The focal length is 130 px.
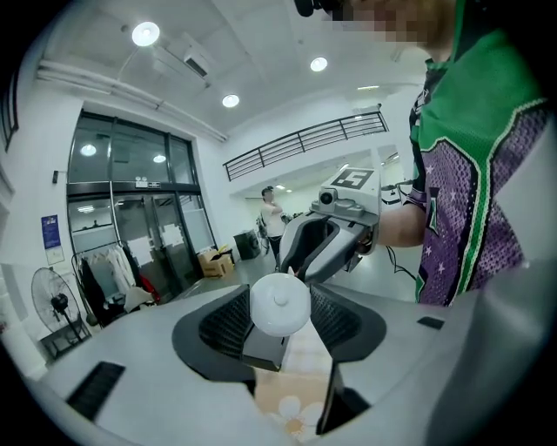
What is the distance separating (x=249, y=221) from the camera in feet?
20.141

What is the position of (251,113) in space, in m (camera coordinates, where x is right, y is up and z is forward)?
(-1.088, 4.411, 4.410)

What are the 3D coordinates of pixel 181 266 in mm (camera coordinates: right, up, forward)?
(-2509, -1157, 2857)

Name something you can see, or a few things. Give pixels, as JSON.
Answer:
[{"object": "tape measure", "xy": [278, 304]}]

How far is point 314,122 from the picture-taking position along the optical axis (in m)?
4.088

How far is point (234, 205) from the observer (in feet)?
17.430

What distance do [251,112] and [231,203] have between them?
12.570 feet

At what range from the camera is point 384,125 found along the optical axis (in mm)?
3452

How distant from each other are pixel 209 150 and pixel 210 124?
117.7 centimetres

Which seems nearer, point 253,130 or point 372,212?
point 372,212

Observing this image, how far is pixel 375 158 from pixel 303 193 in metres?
4.437

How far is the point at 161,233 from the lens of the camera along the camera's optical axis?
2.560 m

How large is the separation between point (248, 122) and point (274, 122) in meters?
1.173

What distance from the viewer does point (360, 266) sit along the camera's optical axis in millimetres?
2025

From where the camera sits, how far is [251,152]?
483.5 centimetres

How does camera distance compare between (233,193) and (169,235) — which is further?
(233,193)

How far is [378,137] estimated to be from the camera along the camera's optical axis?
3.527 metres

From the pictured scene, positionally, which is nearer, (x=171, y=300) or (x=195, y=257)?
(x=171, y=300)
